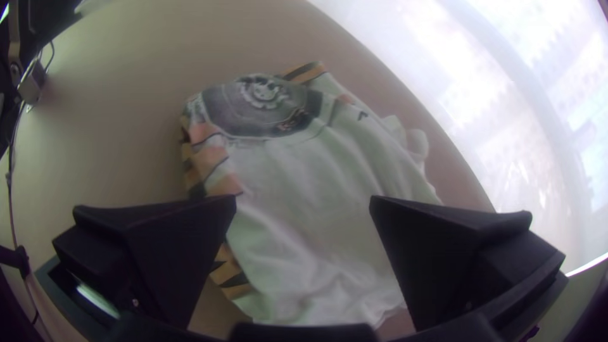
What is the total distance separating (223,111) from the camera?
191mm

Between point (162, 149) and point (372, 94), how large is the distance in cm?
29.9

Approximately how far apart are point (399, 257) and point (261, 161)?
0.420 ft

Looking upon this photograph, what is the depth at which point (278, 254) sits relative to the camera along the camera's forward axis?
0.134 m

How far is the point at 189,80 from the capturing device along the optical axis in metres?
0.255

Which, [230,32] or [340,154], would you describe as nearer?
[340,154]

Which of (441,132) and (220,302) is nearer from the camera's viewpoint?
(220,302)

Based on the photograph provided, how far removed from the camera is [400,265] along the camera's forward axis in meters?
0.070

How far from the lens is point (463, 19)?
1.170 ft

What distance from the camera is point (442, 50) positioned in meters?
0.448

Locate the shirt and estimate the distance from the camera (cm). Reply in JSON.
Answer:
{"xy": [317, 170], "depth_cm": 17.7}

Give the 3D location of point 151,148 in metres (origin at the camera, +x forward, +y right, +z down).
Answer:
(0.201, -0.173, 0.004)

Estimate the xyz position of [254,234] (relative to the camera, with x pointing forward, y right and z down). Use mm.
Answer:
(134, -33, 60)

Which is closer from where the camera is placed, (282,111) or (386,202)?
(386,202)

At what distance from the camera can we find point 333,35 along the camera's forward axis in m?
0.381

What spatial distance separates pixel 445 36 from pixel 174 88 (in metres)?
0.600

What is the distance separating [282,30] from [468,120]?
20.02 inches

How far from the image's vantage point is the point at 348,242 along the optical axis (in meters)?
0.156
